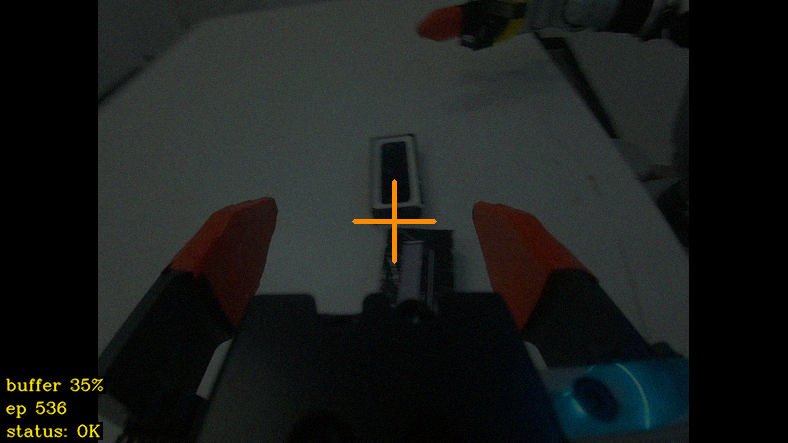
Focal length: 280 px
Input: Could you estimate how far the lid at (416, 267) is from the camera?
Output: Depth: 8.7 inches.
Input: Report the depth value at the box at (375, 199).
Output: It's about 10.9 inches away.
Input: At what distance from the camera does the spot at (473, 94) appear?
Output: 15.8 inches from the camera.
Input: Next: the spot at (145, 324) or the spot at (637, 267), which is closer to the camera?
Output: That's the spot at (145, 324).
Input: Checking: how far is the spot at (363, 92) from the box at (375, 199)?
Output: Straight line: 10.1 inches.
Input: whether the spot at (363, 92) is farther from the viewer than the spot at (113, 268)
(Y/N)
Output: Y
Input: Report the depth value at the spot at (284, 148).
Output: Close to 15.3 inches.
